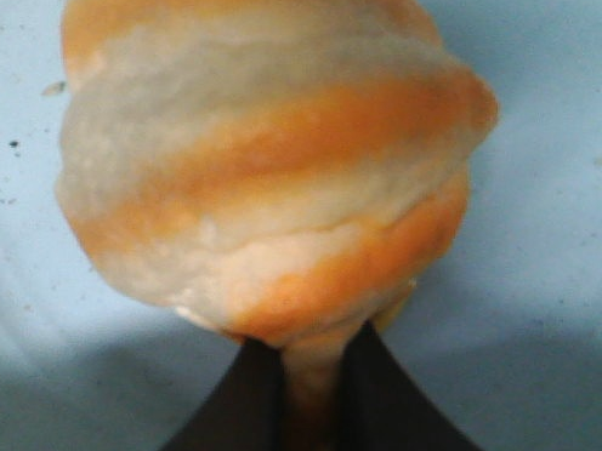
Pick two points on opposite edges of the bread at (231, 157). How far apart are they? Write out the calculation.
True size: about 7.2 cm
Edge pixels: (62, 152), (464, 164)
Size in pixels = sqrt((464 - 62)^2 + (164 - 152)^2) = 402 px
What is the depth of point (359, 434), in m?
0.09
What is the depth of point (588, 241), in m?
0.14
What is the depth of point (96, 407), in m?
0.13
